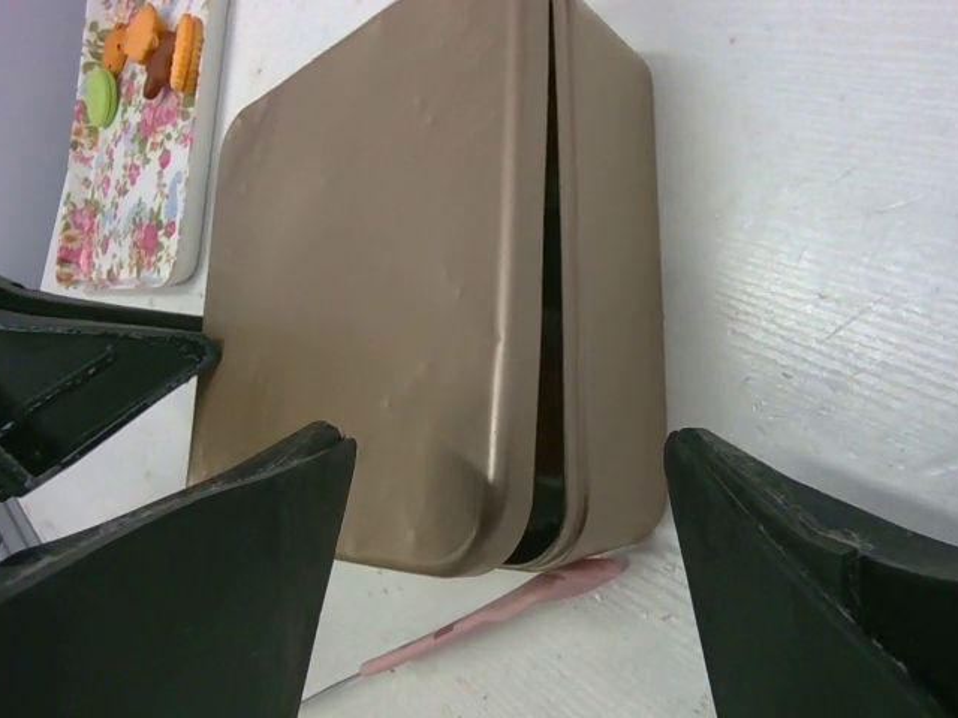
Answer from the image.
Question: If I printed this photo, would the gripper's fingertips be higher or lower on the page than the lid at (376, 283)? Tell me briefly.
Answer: The gripper's fingertips are lower in the photo.

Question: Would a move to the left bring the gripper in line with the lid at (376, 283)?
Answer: Yes.

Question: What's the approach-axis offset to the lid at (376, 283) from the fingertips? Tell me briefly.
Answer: 62 mm in the pointing direction.

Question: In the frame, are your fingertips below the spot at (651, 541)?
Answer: No.

